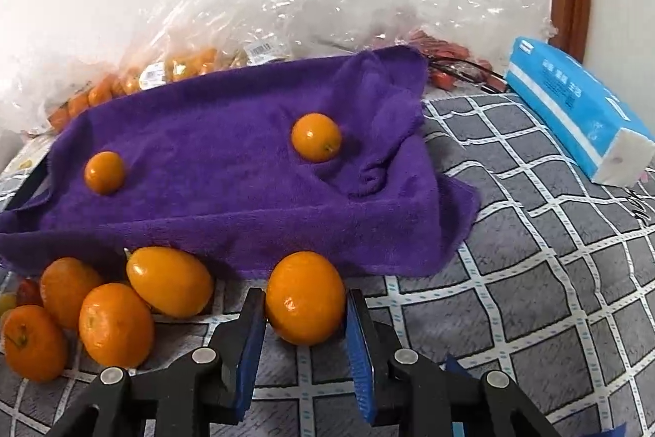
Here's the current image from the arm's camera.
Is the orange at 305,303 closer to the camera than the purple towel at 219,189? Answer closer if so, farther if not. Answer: Closer
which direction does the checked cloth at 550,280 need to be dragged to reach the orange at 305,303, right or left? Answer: Left
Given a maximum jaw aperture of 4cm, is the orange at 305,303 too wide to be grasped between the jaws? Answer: No
